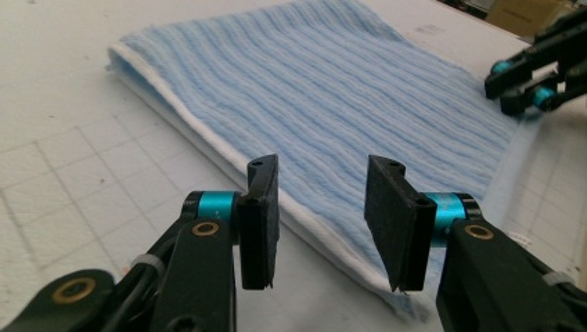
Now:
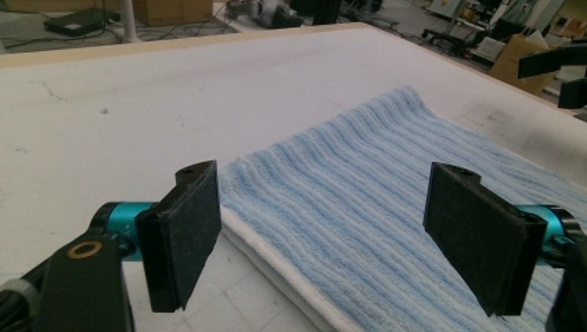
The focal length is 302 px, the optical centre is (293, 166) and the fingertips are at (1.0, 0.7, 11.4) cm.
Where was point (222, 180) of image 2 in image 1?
[144, 42]
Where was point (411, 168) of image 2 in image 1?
[321, 56]
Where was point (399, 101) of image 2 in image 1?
[326, 5]
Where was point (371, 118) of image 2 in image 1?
[293, 14]
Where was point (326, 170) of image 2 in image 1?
[235, 49]
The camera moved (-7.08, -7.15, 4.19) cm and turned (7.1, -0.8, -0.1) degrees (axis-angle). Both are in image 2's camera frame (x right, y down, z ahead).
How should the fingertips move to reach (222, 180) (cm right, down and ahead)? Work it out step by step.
Same point in image 1: (144, 42)
Lens distortion: small
Without the rotation = (144, 42) rotated by (-7.1, 0.8, 0.1) degrees = (155, 84)
Parallax in y = 84 - 180 = -96 px
Pixels from centre = 84 - 166 = -82 px
Depth = (focal length × move down - pixels from centre × move ahead) / parallax = (302 × (-7.15) - (-82) × 4.19) / (-96) = (-2159.3 - (-343.58)) / (-96) = -1815.72 / (-96) = 18.9 cm
Right of the camera = (x - centre x) × depth / focal length = (222 - 293) × 18.9 / 302 = -4.4 cm
Down from the camera = (y - centre y) × depth / focal length = (180 - 166) × 18.9 / 302 = 0.9 cm
Offset = (right, down, depth) - fingertips = (-4.4, 0.9, 18.9) - (1.0, 0.7, 11.4) = (-5.4, 0.2, 7.5) cm
Between the fingers? no
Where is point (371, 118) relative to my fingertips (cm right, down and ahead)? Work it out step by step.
Same point in image 1: (293, 14)
Lens distortion: small
Without the rotation = (293, 14) rotated by (-7.1, 0.8, 0.1) degrees = (297, 58)
Parallax in x = 297 - 371 = -74 px
Pixels from centre = 297 - 293 = 4 px
Depth = (focal length × move right - pixels from centre × move ahead) / parallax = (302 × (-7.08) - 4 × 4.19) / (-74) = (-2138.16 - 16.76) / (-74) = -2154.92 / (-74) = 29.1 cm
Right of the camera = (x - centre x) × depth / focal length = (371 - 293) × 29.1 / 302 = 7.5 cm
Down from the camera = (y - centre y) × depth / focal length = (118 - 166) × 29.1 / 302 = -4.6 cm
Offset = (right, down, depth) - fingertips = (7.5, -4.6, 29.1) - (1.0, 0.7, 11.4) = (6.5, -5.3, 17.7) cm
Between the fingers? no
